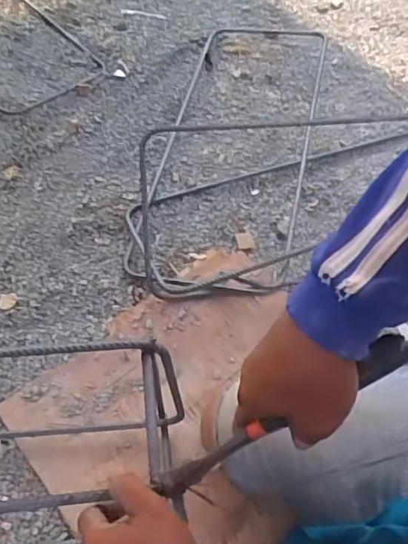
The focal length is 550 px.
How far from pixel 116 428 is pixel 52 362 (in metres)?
0.147

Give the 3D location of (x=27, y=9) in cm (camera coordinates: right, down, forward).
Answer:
(-40.5, -60.1, 128.2)

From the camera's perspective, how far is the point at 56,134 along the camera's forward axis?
108.1 cm

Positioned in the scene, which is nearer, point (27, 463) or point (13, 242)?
point (27, 463)

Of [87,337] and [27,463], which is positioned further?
[87,337]

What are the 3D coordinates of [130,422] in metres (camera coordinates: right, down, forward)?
(-0.102, 0.210, 0.753)

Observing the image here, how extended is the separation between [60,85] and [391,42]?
771 mm

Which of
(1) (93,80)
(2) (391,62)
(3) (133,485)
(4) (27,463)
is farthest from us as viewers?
(2) (391,62)

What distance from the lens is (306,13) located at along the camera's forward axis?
136.8cm

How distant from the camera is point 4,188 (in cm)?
101.3

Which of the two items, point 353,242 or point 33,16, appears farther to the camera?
point 33,16

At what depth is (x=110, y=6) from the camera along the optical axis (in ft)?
4.321

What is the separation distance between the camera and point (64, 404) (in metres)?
0.779

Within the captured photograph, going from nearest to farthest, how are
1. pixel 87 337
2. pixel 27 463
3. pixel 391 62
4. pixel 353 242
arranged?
pixel 353 242 → pixel 27 463 → pixel 87 337 → pixel 391 62

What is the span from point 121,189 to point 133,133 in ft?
0.467

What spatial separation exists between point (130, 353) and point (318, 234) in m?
0.413

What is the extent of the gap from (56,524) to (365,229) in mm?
591

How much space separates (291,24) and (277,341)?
3.780 feet

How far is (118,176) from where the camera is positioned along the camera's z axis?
1.043m

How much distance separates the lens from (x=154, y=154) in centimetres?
107.5

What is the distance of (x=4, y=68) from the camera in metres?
1.181

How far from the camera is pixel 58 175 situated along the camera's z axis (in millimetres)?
1036

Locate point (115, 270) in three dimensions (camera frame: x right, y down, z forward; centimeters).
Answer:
(-14.8, -0.2, 92.0)
